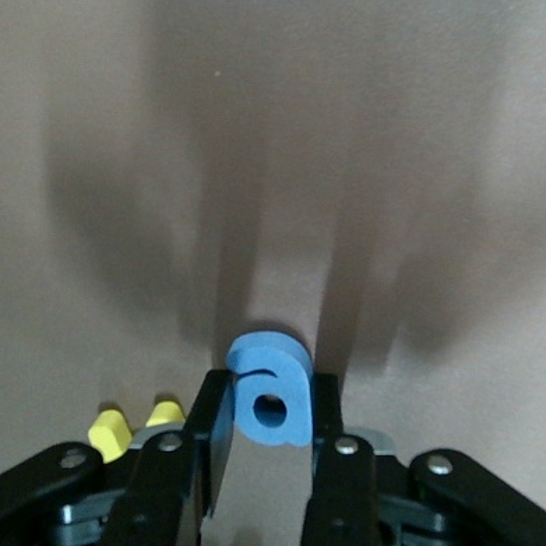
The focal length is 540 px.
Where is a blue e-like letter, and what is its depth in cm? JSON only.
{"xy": [270, 390], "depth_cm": 15.1}
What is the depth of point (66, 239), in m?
0.156
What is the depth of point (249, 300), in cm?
15.4
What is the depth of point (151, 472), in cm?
10.5
